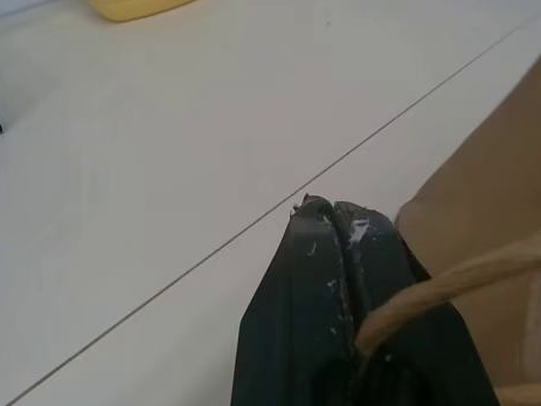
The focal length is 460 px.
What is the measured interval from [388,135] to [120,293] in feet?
0.75

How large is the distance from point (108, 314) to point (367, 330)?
23.8 centimetres

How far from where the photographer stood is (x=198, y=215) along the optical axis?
0.32m

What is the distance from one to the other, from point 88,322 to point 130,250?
50 mm

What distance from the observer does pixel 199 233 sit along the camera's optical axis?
305 mm

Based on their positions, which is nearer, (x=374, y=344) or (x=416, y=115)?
(x=374, y=344)

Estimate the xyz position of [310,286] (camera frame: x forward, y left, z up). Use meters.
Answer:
(0.066, -0.006, -0.012)

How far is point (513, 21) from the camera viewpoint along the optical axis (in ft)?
1.60

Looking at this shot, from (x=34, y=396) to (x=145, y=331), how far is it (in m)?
0.06

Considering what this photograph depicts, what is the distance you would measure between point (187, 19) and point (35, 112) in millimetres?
201

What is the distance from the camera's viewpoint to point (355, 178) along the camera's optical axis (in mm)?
333

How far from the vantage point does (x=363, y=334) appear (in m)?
0.06

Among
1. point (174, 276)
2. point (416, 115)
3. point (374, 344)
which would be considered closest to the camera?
point (374, 344)

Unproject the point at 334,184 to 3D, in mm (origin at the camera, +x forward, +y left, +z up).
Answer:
(330, -46, 14)

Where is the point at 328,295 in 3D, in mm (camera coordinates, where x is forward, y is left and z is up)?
(64, -8, -13)

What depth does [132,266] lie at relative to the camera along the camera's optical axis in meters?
0.29

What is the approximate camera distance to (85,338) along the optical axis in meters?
0.26

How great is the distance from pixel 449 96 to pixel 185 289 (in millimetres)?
278

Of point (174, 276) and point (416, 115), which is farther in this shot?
point (416, 115)

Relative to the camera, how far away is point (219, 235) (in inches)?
11.93

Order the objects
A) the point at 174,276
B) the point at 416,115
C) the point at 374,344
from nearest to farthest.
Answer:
the point at 374,344 → the point at 174,276 → the point at 416,115

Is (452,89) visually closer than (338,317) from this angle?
No

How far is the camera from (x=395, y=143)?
356mm
